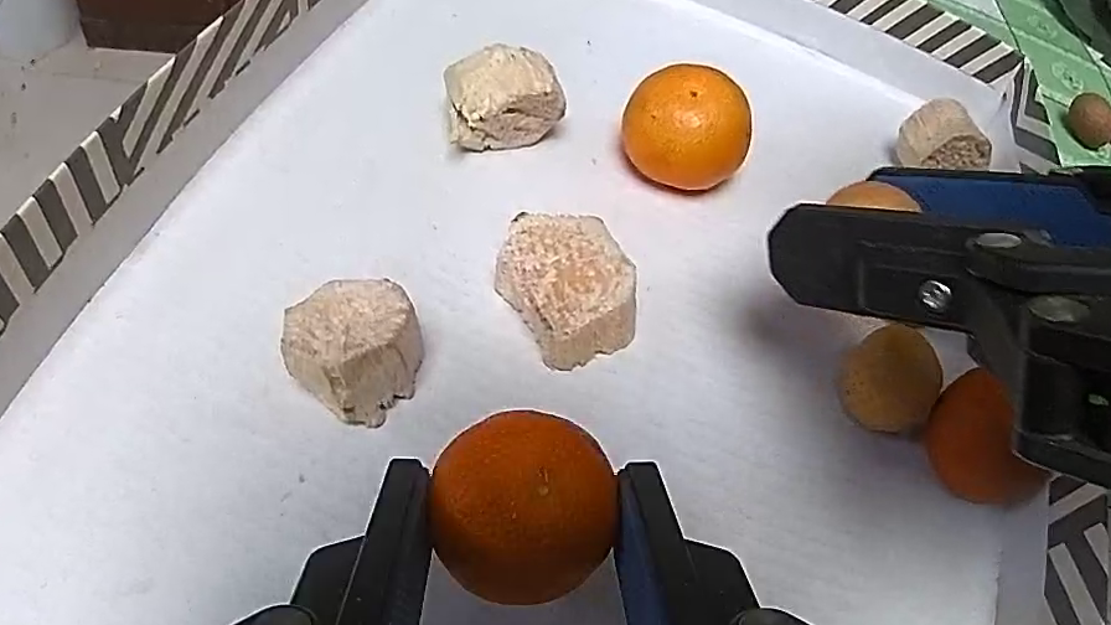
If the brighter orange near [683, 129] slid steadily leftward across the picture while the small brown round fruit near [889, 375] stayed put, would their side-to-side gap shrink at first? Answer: No.
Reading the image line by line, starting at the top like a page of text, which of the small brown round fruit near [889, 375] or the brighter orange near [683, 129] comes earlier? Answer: The brighter orange.
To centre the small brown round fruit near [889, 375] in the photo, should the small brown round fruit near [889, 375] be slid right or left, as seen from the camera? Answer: Left.
